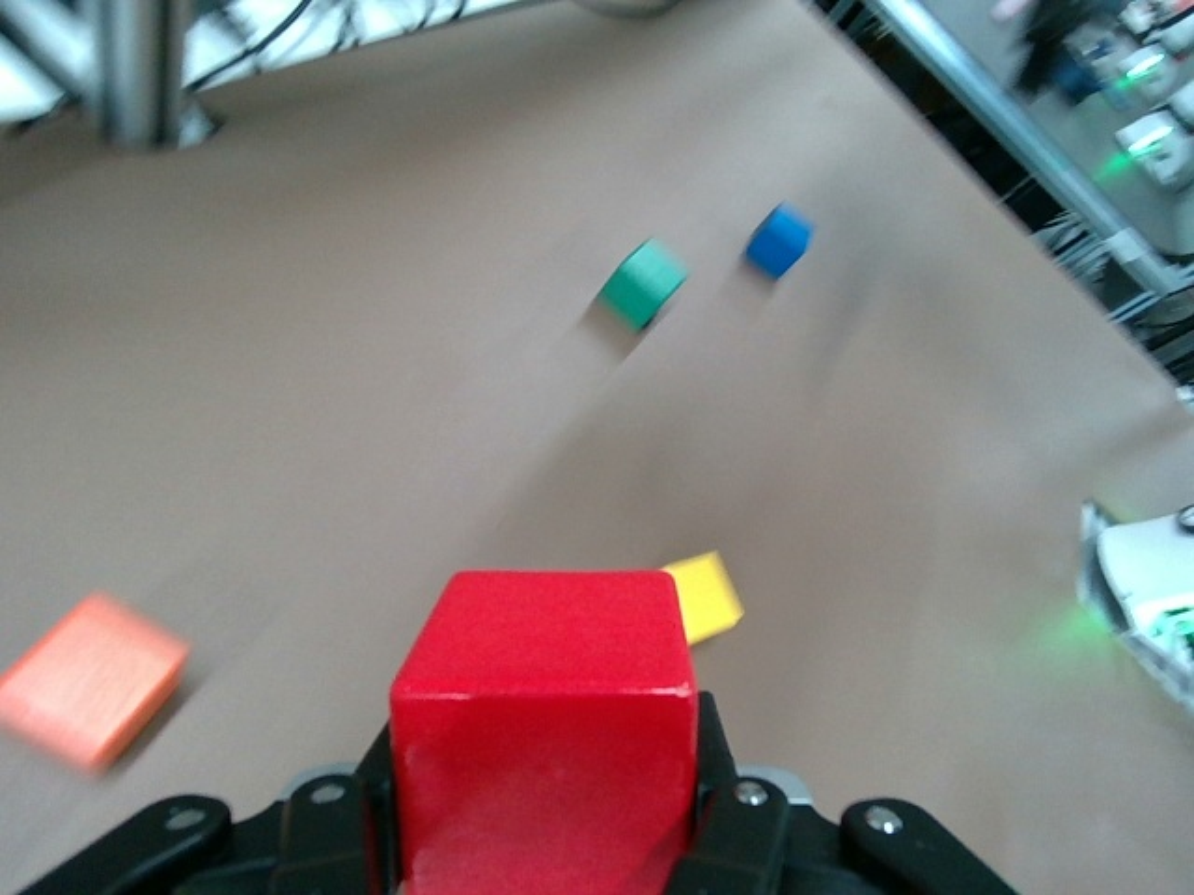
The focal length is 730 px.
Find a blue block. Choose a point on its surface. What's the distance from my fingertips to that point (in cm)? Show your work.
Where the fingertips would meet: pixel (557, 728), depth ≈ 16.4 cm
Blue block: pixel (780, 237), depth ≈ 77.1 cm
Ahead = object depth − fingertip depth = 77.1 − 16.4 = 60.7 cm
Right of the fingertips ≈ 20.1 cm
Down from the fingertips ≈ -29.5 cm
Straight-line distance = √(ahead² + right² + down²) = √(60.7² + 20.1² + (-29.5)²) = 70.4 cm
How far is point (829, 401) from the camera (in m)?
0.76
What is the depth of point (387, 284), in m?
0.54
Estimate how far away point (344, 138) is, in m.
0.59
